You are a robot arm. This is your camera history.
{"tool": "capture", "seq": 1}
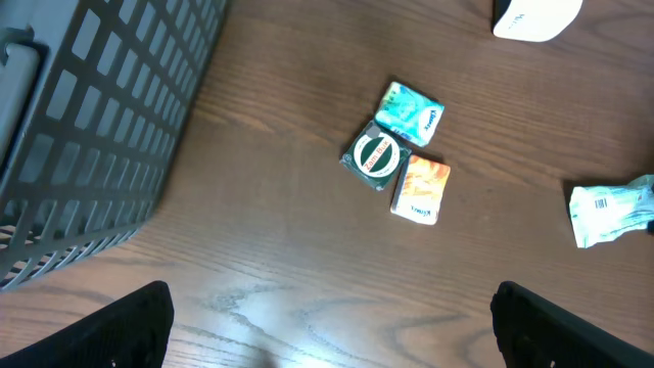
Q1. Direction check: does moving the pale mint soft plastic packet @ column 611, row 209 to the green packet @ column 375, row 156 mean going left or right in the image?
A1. left

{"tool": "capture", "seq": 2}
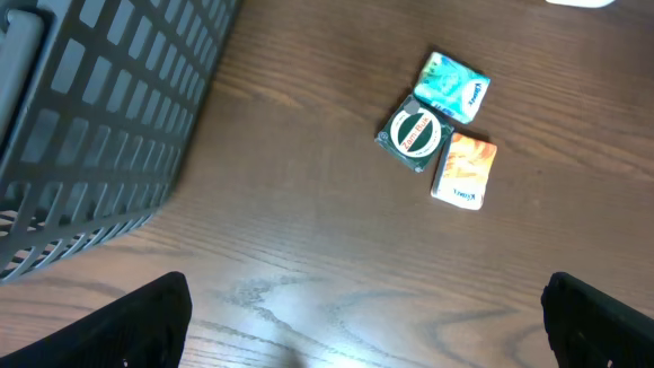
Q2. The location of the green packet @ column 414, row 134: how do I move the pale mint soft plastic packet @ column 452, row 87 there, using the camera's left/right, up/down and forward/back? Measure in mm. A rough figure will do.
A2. left: 42 mm, down: 52 mm and back: 0 mm

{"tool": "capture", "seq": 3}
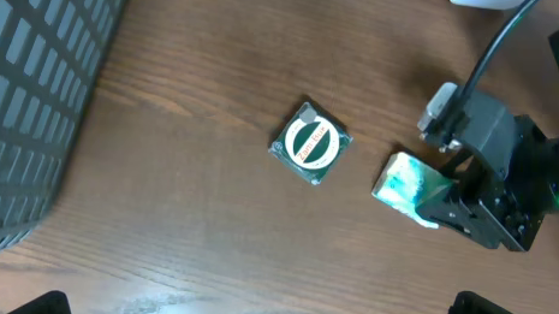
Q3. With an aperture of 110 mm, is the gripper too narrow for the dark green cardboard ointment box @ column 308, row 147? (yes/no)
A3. no

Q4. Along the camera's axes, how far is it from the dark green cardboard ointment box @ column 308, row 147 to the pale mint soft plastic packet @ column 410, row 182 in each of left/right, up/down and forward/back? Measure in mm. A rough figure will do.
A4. right: 106 mm, down: 36 mm and forward: 1 mm

